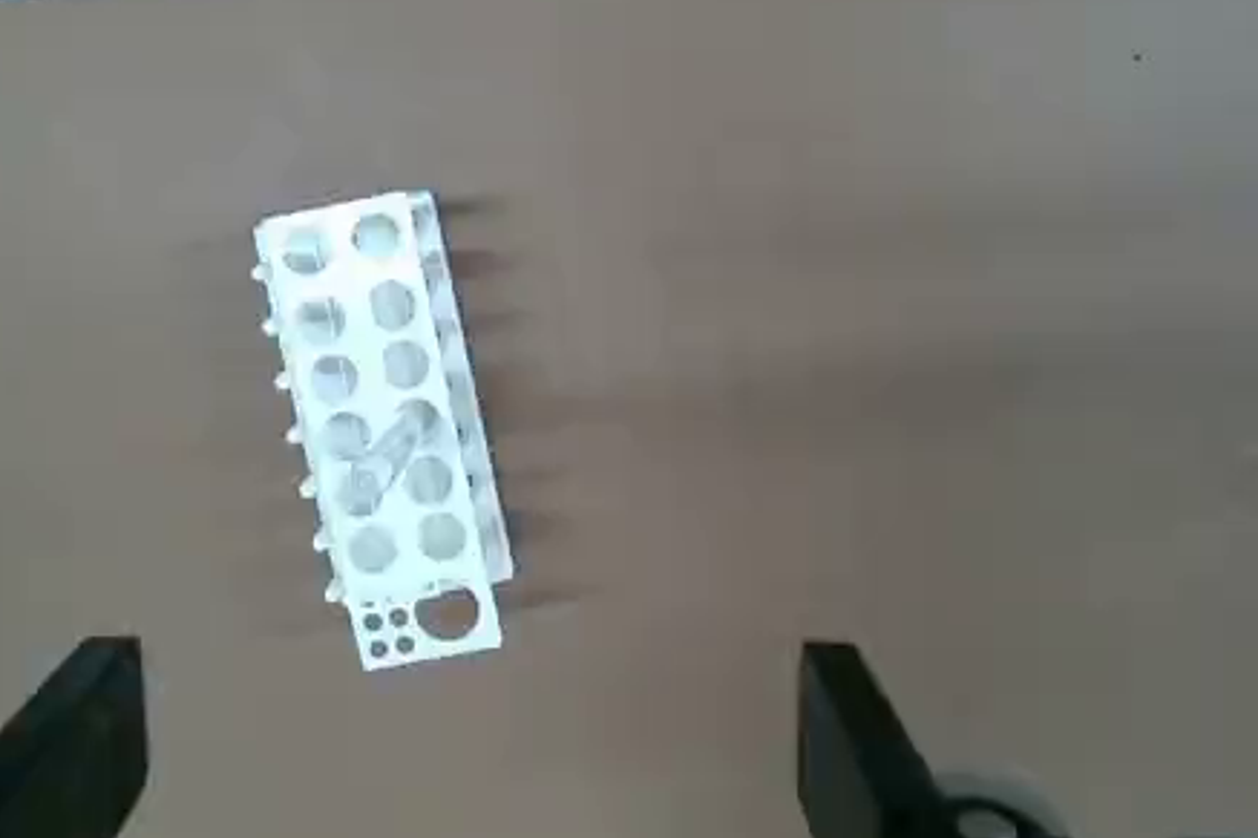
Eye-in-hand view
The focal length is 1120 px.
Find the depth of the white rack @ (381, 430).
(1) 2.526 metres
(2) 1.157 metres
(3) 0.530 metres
3
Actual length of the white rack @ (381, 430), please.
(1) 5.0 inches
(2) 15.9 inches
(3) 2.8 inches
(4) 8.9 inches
4
